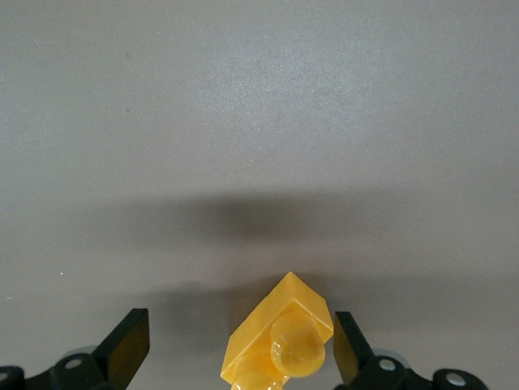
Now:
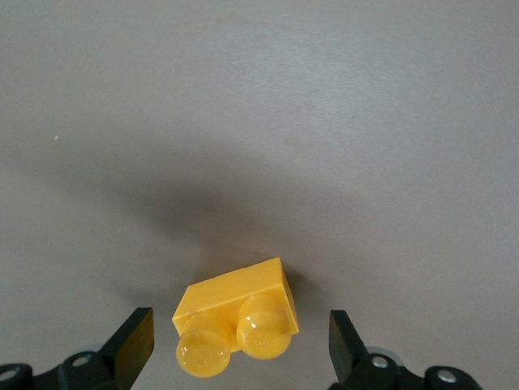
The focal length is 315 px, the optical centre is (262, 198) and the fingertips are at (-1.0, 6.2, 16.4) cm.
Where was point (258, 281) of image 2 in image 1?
[276, 304]
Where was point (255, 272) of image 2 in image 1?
[274, 296]
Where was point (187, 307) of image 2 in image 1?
[230, 358]
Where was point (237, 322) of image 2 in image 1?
[272, 351]
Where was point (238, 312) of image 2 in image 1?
[270, 341]
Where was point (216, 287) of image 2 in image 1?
[248, 327]
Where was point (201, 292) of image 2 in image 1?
[238, 339]
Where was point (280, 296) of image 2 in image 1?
[298, 309]
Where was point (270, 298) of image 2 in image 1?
[289, 315]
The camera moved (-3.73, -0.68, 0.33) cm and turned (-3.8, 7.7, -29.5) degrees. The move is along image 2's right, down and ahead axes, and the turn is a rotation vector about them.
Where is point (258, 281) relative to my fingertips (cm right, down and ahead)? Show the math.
Same point in image 1: (276, 304)
Lens distortion: small
Without the rotation = (276, 304) rotated by (3.8, -7.7, 29.5) degrees = (187, 266)
Disparity in x = 187 - 258 = -71 px
Pixels from centre = 187 - 262 = -75 px
Depth = (focal length * move right - pixels from centre * move ahead) / disparity = (315 * (-3.73) - (-75) * 0.33) / (-71) = (-1174.95 - (-24.75)) / (-71) = -1150.2 / (-71) = 16.2 cm
Right of the camera = (x - centre x) * depth / focal length = (258 - 262) * 16.2 / 315 = -0.2 cm
Down from the camera = (y - centre y) * depth / focal length = (281 - 198) * 16.2 / 315 = 4.3 cm
Offset = (right, down, depth) - fingertips = (-0.2, 4.3, 16.2) - (-1.0, 6.2, 16.4) = (0.8, -1.9, -0.2) cm
Between the fingers? no
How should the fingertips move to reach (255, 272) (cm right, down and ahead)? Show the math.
Same point in image 1: (274, 296)
Lens distortion: small
Without the rotation = (274, 296) rotated by (3.8, -7.7, 29.5) degrees = (189, 258)
Disparity in x = 189 - 255 = -66 px
Pixels from centre = 189 - 262 = -73 px
Depth = (focal length * move right - pixels from centre * move ahead) / disparity = (315 * (-3.73) - (-73) * 0.33) / (-66) = (-1174.95 - (-24.09)) / (-66) = -1150.86 / (-66) = 17.4 cm
Right of the camera = (x - centre x) * depth / focal length = (255 - 262) * 17.4 / 315 = -0.4 cm
Down from the camera = (y - centre y) * depth / focal length = (272 - 198) * 17.4 / 315 = 4.1 cm
Offset = (right, down, depth) - fingertips = (-0.4, 4.1, 17.4) - (-1.0, 6.2, 16.4) = (0.6, -2.1, 1.0) cm
Between the fingers? no
